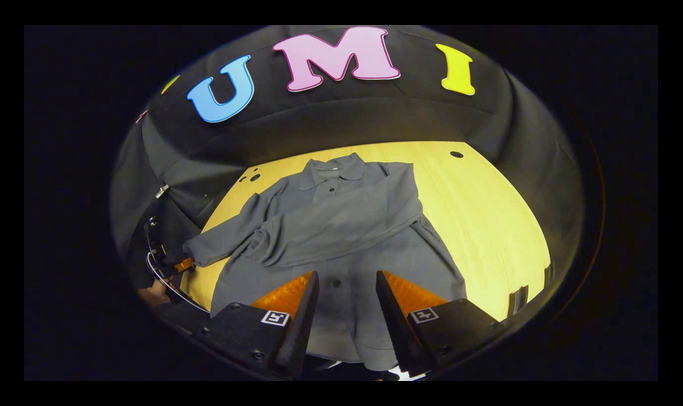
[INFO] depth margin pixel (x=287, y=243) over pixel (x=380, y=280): 7.7 inches.
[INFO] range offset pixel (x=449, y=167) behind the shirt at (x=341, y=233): 3.8 inches.
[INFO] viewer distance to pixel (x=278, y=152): 24.8 inches.
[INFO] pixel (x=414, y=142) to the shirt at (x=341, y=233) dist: 21.4 inches.
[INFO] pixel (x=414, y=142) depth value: 22.5 inches.
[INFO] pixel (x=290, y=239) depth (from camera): 12.9 inches.
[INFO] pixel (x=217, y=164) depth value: 23.2 inches.
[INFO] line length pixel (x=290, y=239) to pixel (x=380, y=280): 10.0 inches.
